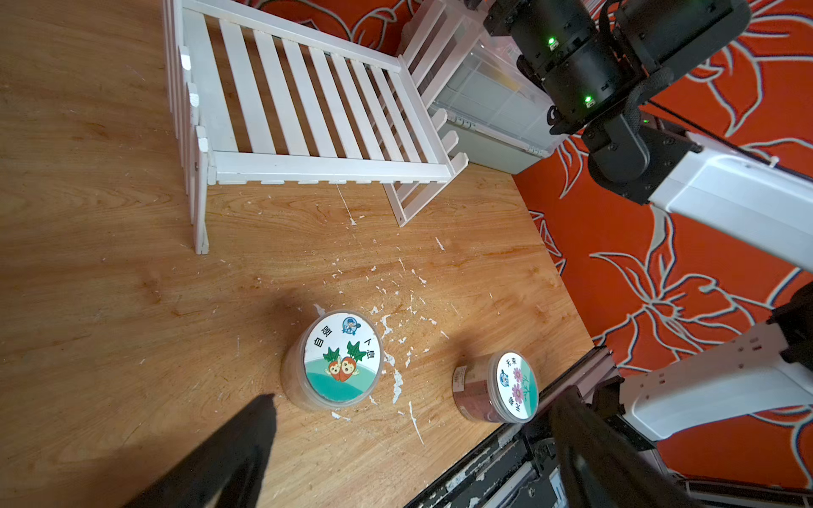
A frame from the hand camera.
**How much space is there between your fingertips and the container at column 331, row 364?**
18.7 centimetres

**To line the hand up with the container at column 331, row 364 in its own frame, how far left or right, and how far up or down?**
left by 7.2 centimetres, down by 11.9 centimetres

